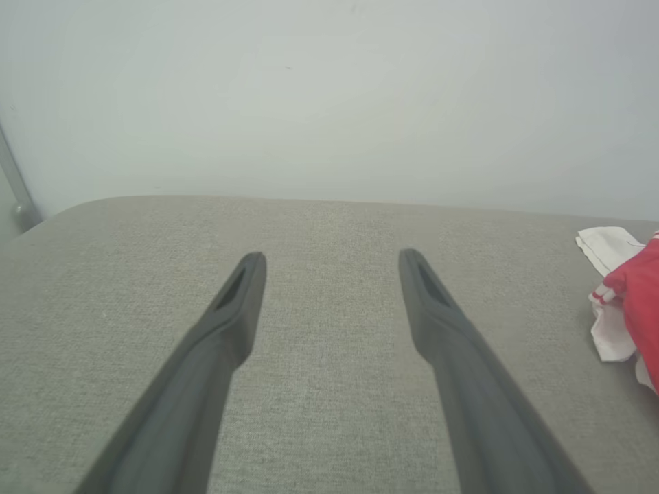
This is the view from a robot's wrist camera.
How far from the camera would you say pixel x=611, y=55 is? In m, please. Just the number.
0.515

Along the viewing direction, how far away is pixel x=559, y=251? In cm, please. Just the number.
36.4

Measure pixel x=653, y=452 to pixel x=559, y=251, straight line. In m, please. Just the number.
0.224

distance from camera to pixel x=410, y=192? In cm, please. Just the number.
65.7

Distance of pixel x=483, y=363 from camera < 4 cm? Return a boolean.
False

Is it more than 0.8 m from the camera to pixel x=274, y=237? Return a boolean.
False

